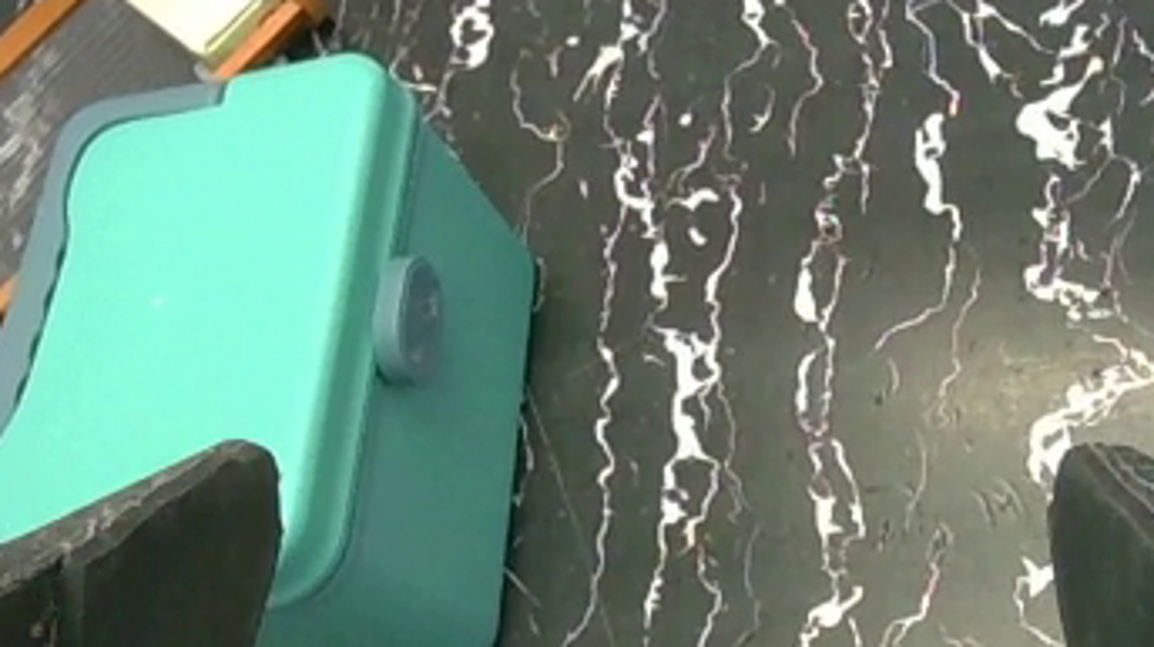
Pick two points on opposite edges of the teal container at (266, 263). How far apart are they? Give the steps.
Real size: about 20.3 cm
Opposite edges: (18, 280), (518, 436)
Size in the image = sqrt((518 - 18)^2 + (436 - 280)^2) = 524 px
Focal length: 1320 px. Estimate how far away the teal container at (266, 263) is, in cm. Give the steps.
Depth = focal length * real size / size in the image = 1320 * 20.3 / 524 = 51.1 cm
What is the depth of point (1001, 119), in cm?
58.7
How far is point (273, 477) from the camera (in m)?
0.147
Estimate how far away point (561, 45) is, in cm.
68.8
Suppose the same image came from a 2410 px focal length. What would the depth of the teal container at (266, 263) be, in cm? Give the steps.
Depth = focal length * real size / size in the image = 2410 * 20.3 / 524 = 93.4 cm
